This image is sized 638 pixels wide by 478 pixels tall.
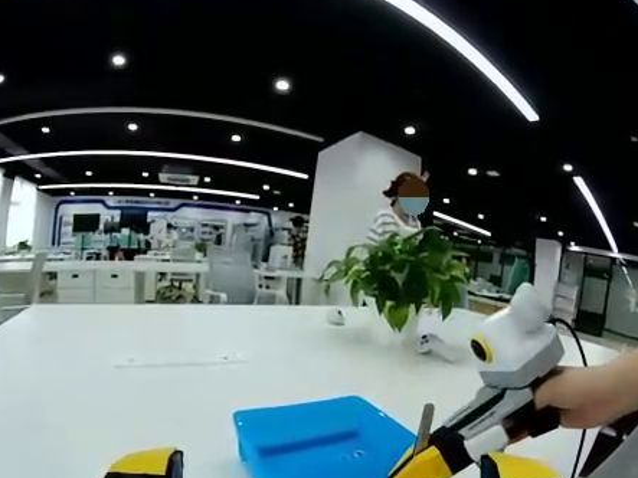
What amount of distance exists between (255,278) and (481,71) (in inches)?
95.39

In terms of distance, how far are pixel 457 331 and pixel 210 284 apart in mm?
1829

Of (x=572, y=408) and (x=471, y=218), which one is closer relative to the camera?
(x=572, y=408)

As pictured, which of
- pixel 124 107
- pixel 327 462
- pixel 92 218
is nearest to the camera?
pixel 327 462

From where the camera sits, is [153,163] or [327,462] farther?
[153,163]

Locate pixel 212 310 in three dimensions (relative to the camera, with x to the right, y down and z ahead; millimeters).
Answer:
(-377, 236, 1001)

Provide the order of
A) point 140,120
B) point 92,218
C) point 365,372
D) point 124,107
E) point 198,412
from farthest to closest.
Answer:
point 92,218
point 140,120
point 124,107
point 365,372
point 198,412

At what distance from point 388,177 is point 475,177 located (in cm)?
157.4

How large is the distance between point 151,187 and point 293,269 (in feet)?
10.829

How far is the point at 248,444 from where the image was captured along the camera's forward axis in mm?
220

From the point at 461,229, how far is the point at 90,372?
508.4 centimetres

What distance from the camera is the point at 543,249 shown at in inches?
185.23

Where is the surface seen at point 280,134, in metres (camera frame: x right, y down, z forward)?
(-0.555, -1.512, 4.157)

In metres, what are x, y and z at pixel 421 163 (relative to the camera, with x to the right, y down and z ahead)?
(1.281, -1.022, 3.704)

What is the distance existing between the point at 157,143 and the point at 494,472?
512.4cm

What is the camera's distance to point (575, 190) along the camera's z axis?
3.214 m

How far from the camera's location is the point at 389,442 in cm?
27.6

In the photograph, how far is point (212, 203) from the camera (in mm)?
5062

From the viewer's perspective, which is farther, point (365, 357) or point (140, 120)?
point (140, 120)

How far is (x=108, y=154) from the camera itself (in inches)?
156.53

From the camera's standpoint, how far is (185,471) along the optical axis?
0.219 m

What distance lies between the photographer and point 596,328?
3.715 m

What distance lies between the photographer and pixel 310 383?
490 mm
